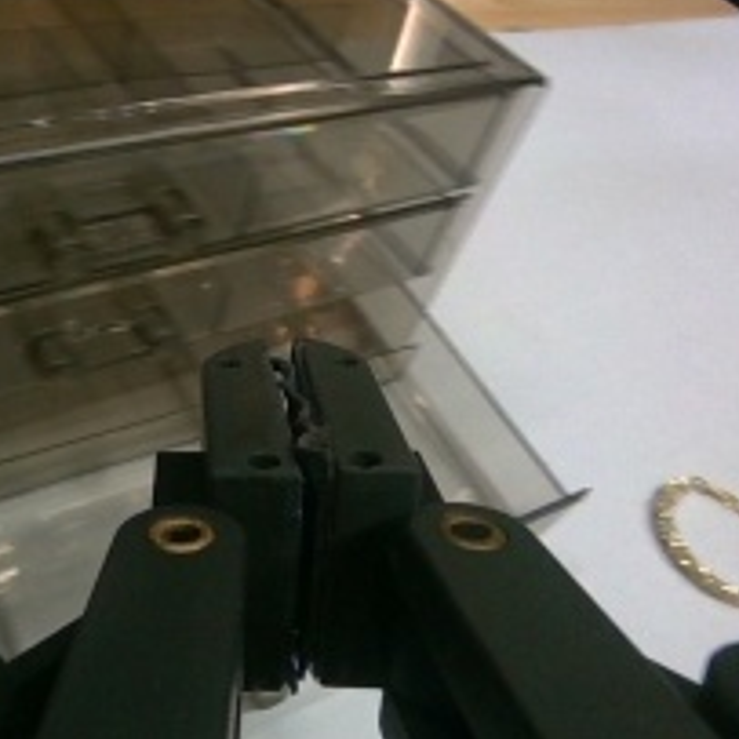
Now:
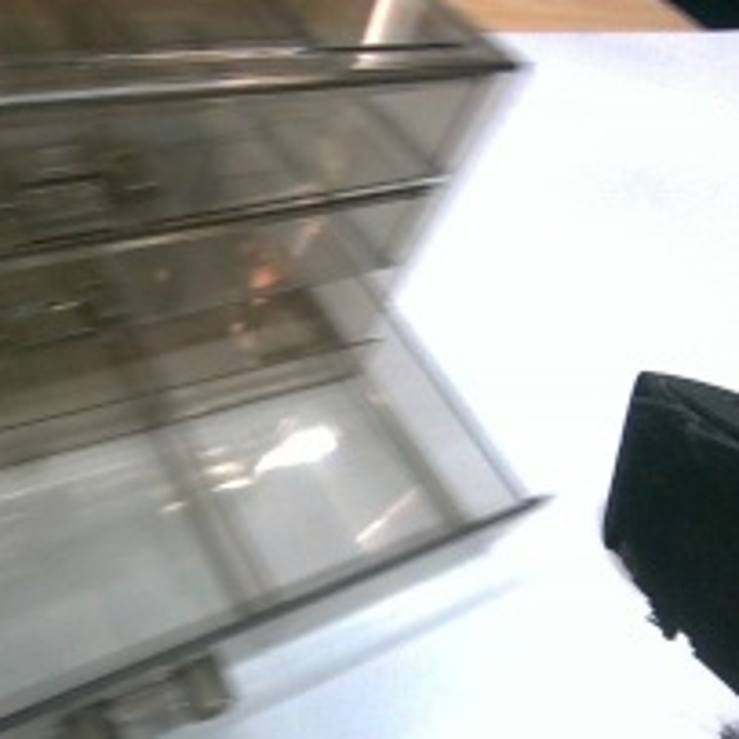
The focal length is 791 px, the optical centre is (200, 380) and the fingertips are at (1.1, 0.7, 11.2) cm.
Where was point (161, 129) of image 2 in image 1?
[207, 158]
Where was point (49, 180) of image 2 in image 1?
[105, 216]
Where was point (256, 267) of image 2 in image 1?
[300, 278]
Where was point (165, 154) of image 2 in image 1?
[211, 185]
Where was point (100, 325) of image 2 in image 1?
[156, 343]
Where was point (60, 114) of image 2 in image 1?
[114, 157]
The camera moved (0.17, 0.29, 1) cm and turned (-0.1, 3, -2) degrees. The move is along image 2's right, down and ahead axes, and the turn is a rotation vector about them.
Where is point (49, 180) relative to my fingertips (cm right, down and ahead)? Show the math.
Same point in image 1: (105, 216)
Lens distortion: small
Corrected for the turn = (105, 216) rotated by (0.1, -3, 2) degrees = (69, 209)
Parallax in y = 209 - 180 = 29 px
Pixels from centre = 209 - 380 = -171 px
Depth = (focal length * move down - pixels from centre * move ahead) / parallax = (791 * 0.29 - (-171) * 1) / 29 = (229.39 - (-171)) / 29 = 400.39 / 29 = 13.8 cm
Right of the camera = (x - centre x) * depth / focal length = (49 - 200) * 13.8 / 791 = -2.6 cm
Down from the camera = (y - centre y) * depth / focal length = (180 - 380) * 13.8 / 791 = -3.5 cm
From the fingertips = (right, down, depth) - fingertips = (-2.6, -3.5, 13.8) - (1.1, 0.7, 11.2) = (-3.7, -4.2, 2.6) cm
Between the fingers? no
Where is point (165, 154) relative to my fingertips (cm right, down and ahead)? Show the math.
Same point in image 1: (211, 185)
Lens distortion: small
Corrected for the turn = (211, 185) rotated by (0.1, -3, 2) degrees = (176, 183)
Parallax in y = 183 - 154 = 29 px
Pixels from centre = 183 - 380 = -197 px
Depth = (focal length * move down - pixels from centre * move ahead) / parallax = (791 * 0.29 - (-197) * 1) / 29 = (229.39 - (-197)) / 29 = 426.39 / 29 = 14.7 cm
Right of the camera = (x - centre x) * depth / focal length = (165 - 200) * 14.7 / 791 = -0.7 cm
Down from the camera = (y - centre y) * depth / focal length = (154 - 380) * 14.7 / 791 = -4.2 cm
From the fingertips = (right, down, depth) - fingertips = (-0.7, -4.2, 14.7) - (1.1, 0.7, 11.2) = (-1.8, -4.9, 3.5) cm
Between the fingers? no
